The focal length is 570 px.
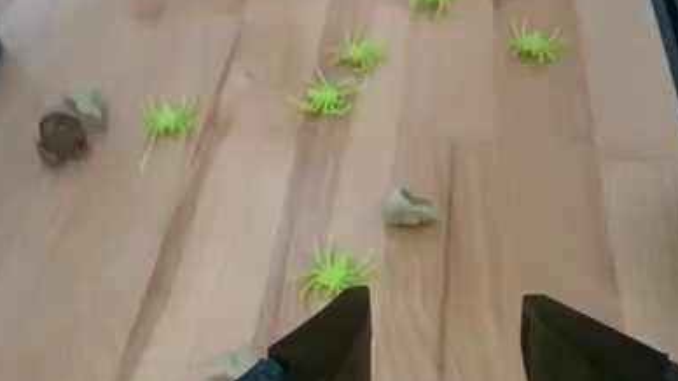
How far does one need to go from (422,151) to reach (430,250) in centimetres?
5.3

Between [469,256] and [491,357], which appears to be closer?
[491,357]

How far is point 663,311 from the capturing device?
207mm

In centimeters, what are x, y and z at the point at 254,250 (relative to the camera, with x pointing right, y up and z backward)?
(-3.5, -2.5, -23.9)

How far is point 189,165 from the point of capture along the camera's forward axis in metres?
0.269

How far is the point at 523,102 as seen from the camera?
0.912 ft

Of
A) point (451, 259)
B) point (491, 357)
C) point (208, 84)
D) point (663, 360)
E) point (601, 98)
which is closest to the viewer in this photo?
point (663, 360)

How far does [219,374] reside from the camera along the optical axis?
0.208 meters

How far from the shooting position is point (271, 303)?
22.4cm

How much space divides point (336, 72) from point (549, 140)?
114 mm

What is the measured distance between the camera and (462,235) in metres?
0.235

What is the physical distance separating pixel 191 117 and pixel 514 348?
0.611 ft

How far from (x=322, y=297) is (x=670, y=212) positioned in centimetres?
15.4

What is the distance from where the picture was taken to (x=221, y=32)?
325 mm

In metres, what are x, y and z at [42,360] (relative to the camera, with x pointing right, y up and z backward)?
(-0.111, -0.064, -0.218)

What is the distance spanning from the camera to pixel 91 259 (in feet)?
0.796

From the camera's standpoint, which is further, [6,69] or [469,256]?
[6,69]

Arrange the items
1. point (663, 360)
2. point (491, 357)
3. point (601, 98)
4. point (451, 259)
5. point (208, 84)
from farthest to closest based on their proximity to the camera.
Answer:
point (208, 84), point (601, 98), point (451, 259), point (491, 357), point (663, 360)

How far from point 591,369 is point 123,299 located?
0.659 ft

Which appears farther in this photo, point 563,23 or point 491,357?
point 563,23

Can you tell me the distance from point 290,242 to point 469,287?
7.6 cm

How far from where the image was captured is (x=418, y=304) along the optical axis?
0.218 meters

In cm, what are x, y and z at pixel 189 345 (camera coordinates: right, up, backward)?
(-5.6, -5.9, -21.6)
